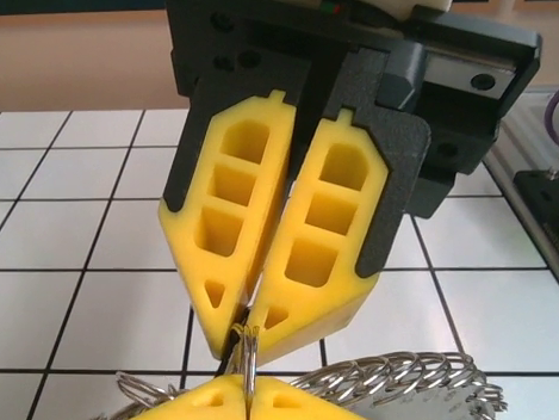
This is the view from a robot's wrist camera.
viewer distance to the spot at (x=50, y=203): 47 centimeters
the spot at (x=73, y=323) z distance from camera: 36 centimeters
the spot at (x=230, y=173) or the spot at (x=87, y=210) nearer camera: the spot at (x=230, y=173)
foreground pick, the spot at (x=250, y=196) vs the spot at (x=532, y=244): the spot at (x=250, y=196)
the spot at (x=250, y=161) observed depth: 13 centimeters
